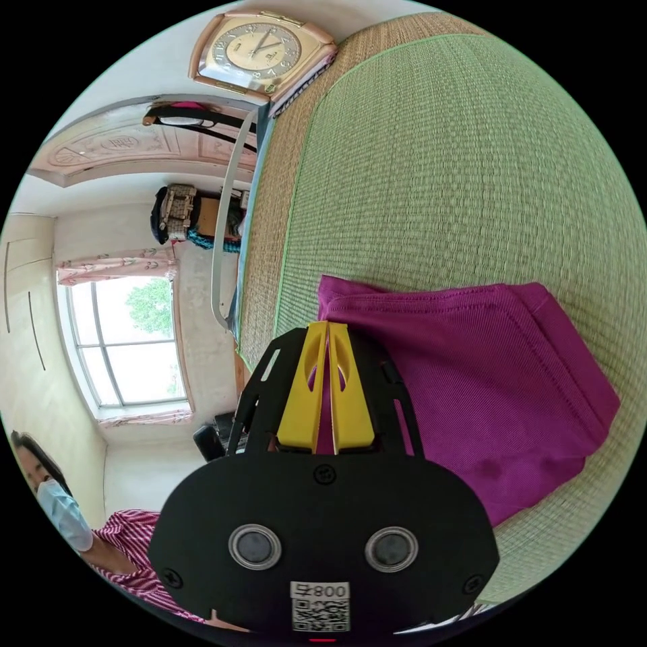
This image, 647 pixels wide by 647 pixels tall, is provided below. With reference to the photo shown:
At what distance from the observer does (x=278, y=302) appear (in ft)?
1.226

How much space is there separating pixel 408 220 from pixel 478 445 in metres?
0.201

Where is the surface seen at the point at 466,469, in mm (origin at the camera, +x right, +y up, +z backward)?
(116, -116, -103)

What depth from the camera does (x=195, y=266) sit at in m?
2.188

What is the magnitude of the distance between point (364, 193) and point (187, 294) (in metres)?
2.922

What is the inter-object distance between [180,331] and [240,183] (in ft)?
7.448

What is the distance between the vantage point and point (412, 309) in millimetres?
135

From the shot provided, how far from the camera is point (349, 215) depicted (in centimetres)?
21.2

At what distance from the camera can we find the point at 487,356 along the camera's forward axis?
9.3 cm

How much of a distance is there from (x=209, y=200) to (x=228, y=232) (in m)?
0.423

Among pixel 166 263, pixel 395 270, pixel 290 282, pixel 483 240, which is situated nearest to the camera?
pixel 483 240

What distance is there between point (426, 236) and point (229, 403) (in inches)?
162.49

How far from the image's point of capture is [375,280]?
19.1cm

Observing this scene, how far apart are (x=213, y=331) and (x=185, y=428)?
2.229 metres

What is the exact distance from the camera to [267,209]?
1.400 ft

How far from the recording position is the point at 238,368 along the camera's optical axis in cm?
310.5

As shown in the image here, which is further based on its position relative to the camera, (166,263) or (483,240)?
(166,263)

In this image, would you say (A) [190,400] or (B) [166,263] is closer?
(B) [166,263]

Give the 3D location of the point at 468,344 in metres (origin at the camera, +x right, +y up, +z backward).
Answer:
(0.094, -0.011, -0.103)

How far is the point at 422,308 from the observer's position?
5.09 inches

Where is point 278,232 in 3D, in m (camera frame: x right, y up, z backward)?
(-0.105, 0.209, -0.380)

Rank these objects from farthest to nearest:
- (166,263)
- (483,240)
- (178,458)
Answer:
(178,458)
(166,263)
(483,240)

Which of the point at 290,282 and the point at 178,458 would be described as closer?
the point at 290,282
